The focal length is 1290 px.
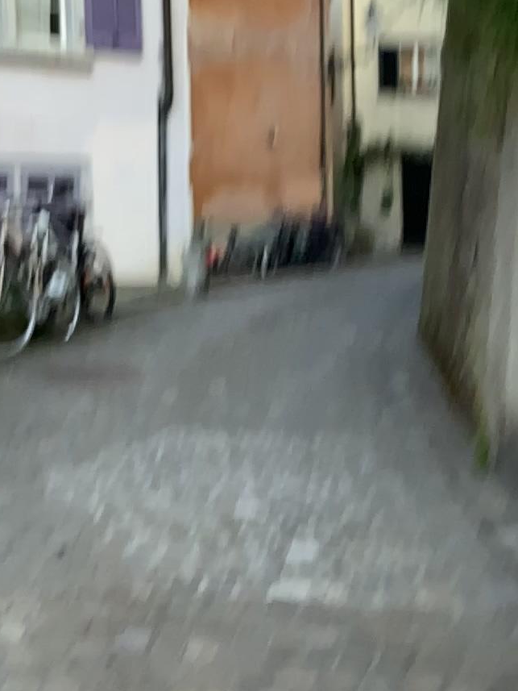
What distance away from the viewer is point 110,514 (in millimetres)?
4864

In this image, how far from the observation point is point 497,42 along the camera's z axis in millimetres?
4782

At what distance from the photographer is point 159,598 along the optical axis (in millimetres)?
3987

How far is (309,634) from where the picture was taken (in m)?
3.73

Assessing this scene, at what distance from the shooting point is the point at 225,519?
15.8 ft
